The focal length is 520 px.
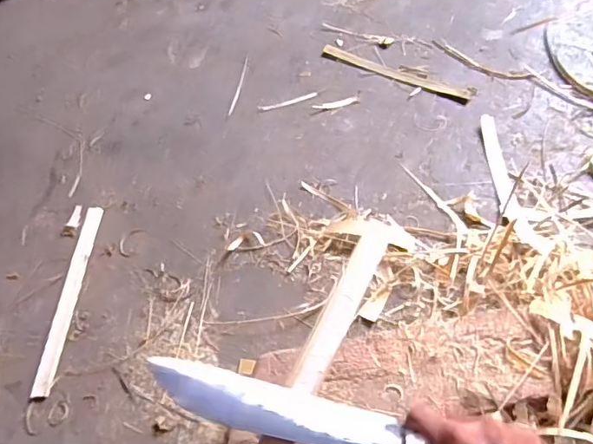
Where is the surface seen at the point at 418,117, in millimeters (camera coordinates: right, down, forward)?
(224, -190, 932)

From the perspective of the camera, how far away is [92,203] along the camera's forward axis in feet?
2.98

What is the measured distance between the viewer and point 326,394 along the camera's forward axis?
63.1 cm

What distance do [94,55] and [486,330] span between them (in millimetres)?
941

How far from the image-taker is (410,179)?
2.806ft

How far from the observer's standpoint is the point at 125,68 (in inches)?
43.28

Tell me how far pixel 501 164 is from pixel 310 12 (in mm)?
544

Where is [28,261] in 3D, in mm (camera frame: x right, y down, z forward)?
(-413, 61, 863)

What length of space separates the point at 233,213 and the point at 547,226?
0.49m

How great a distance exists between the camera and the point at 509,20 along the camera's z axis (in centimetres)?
104.0

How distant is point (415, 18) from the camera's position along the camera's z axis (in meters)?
1.08

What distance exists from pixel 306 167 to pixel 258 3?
0.48 meters

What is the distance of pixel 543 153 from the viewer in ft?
2.79

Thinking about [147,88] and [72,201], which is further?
[147,88]

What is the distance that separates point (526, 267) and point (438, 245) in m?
0.13

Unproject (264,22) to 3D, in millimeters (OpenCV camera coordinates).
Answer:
(-64, -420, 1116)

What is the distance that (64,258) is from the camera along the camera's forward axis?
0.86 metres

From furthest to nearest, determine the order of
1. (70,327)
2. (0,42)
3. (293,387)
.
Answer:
(0,42) → (70,327) → (293,387)

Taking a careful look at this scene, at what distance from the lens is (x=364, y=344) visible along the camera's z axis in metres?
0.66

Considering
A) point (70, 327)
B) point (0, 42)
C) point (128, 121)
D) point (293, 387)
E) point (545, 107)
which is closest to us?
point (293, 387)

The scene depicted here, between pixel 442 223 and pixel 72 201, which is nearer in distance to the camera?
pixel 442 223

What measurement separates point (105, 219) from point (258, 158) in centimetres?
26.8

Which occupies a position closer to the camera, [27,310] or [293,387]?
[293,387]
